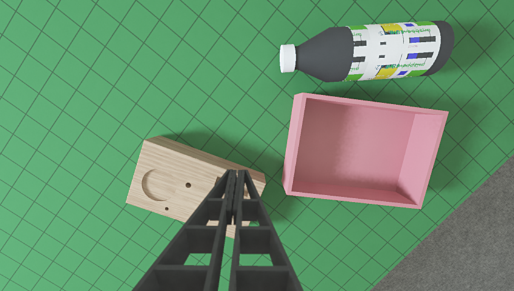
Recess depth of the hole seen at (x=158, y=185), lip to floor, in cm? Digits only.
0.3
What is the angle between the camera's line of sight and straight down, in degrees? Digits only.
11
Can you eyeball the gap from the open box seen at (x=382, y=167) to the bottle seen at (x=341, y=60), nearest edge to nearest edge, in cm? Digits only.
1.7
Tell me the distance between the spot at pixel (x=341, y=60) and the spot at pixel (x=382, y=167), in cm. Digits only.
17.1
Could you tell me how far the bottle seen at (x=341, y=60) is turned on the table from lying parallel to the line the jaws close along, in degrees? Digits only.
5
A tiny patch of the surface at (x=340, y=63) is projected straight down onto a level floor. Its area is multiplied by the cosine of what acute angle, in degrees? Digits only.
29
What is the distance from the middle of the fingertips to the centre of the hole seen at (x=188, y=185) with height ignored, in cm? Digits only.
9.1
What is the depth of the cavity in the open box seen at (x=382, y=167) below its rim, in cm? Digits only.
4.3
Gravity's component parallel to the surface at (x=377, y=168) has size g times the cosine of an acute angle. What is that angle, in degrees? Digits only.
90
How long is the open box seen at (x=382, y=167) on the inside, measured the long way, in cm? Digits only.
16.4
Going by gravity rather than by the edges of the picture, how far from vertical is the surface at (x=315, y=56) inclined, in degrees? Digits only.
62
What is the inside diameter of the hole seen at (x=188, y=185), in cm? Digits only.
0.7
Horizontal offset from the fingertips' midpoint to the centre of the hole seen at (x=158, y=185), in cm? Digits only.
12.1
